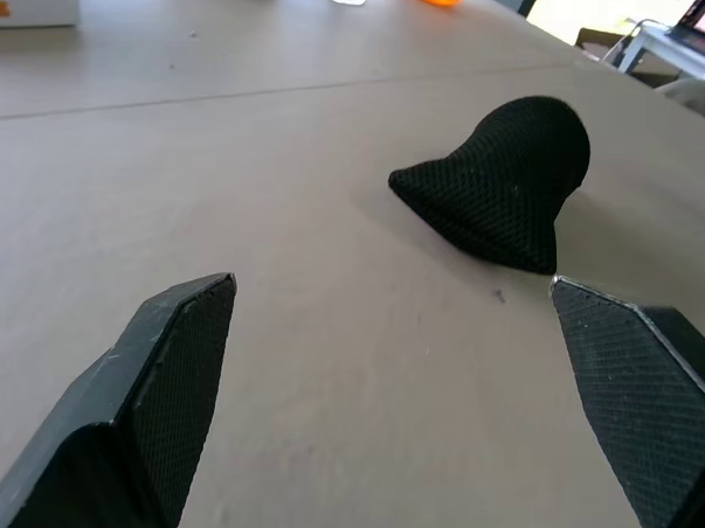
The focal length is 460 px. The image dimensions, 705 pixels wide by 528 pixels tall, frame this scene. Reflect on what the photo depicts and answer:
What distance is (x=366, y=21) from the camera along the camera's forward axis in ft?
1.543

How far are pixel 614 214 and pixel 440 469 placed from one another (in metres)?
0.243

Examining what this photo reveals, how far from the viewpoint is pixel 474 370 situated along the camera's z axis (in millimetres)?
187

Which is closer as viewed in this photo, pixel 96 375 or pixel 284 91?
pixel 96 375

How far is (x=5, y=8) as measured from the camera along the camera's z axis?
275mm

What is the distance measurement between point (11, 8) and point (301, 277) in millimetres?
259

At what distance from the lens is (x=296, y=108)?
30.1 centimetres

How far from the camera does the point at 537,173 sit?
24.0 cm

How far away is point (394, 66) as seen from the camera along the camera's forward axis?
40.4 centimetres

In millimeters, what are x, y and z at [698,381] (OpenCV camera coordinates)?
(46, 16, 62)

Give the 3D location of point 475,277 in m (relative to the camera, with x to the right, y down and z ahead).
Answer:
(0.061, 0.006, 0.231)

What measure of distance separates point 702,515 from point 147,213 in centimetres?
20.0

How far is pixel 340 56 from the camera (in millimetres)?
384

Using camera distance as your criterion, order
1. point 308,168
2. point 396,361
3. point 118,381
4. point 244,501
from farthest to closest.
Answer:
point 308,168, point 396,361, point 244,501, point 118,381

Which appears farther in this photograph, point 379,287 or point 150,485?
point 379,287

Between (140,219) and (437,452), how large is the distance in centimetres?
15.0

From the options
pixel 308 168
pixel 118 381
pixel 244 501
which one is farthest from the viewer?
pixel 308 168

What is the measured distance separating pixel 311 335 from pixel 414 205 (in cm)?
10.7

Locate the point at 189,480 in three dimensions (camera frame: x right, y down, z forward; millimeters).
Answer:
(-26, 35, 75)

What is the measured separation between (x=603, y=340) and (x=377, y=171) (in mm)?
205

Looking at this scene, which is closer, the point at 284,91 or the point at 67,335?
the point at 67,335

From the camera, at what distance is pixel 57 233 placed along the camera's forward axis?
0.582 feet

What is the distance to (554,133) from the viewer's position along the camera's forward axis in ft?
0.822
